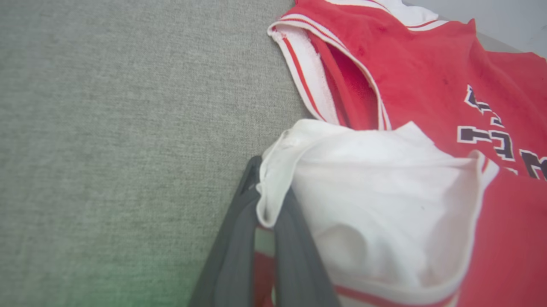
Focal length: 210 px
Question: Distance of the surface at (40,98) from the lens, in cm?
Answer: 9 centimeters.

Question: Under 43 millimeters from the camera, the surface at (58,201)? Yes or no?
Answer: No.

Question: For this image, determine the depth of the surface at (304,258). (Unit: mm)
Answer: 59 millimeters.

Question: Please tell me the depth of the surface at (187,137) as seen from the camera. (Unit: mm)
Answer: 102 millimeters.

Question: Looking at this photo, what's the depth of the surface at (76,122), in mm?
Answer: 92 millimeters.

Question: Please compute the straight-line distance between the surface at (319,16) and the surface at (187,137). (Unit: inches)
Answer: 5 inches.

